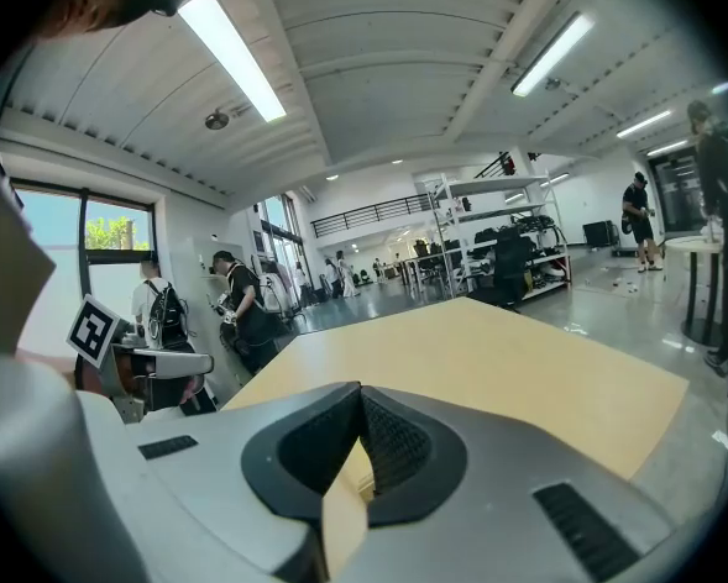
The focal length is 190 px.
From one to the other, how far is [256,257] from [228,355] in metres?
1.87

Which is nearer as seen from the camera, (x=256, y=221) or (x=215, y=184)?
(x=215, y=184)

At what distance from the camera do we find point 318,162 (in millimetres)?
2318

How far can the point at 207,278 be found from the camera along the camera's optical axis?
159.9cm

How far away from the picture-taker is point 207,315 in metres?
1.53

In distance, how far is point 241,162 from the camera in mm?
1908

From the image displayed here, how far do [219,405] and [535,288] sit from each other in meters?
4.34

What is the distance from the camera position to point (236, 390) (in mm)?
1613

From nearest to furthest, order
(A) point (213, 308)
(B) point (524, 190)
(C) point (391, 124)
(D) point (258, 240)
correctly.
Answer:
(A) point (213, 308), (C) point (391, 124), (B) point (524, 190), (D) point (258, 240)

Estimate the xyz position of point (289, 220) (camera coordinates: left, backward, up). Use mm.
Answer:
(1926, -4522, 1850)

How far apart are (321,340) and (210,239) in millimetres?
1988

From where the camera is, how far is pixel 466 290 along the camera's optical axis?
2469 millimetres

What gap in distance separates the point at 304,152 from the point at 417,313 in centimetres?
259.8

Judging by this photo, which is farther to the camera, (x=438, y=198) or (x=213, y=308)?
(x=438, y=198)

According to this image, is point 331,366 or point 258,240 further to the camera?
point 258,240

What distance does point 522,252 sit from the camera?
5.142 feet

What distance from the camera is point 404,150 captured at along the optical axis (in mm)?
2319

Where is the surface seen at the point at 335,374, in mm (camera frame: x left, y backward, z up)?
(88, -542, -257)

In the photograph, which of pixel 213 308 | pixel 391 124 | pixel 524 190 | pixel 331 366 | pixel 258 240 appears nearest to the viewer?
pixel 331 366

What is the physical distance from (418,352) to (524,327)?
1.144 feet

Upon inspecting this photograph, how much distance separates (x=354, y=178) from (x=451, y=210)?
3131 mm

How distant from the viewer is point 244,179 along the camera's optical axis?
7.518 feet

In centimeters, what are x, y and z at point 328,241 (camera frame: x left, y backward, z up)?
(87.7, -445.2, 122.6)
